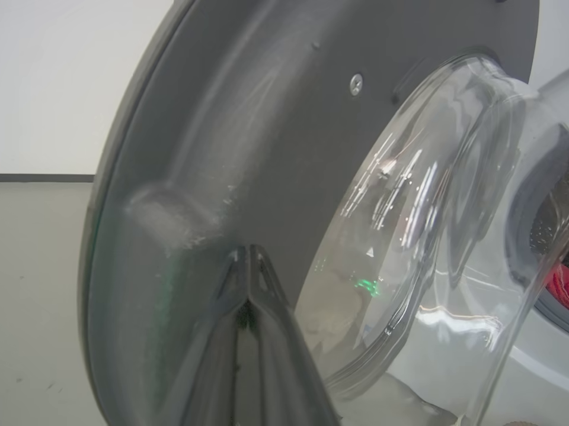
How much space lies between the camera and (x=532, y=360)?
464 millimetres

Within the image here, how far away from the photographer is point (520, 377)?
0.472 meters

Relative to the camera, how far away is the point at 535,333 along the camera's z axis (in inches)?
17.97

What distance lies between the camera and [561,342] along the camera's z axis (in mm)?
440

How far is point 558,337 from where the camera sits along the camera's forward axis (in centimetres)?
44.1

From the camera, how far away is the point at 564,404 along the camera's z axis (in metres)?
0.446

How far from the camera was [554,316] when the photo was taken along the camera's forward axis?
44.0cm

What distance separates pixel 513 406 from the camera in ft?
1.601
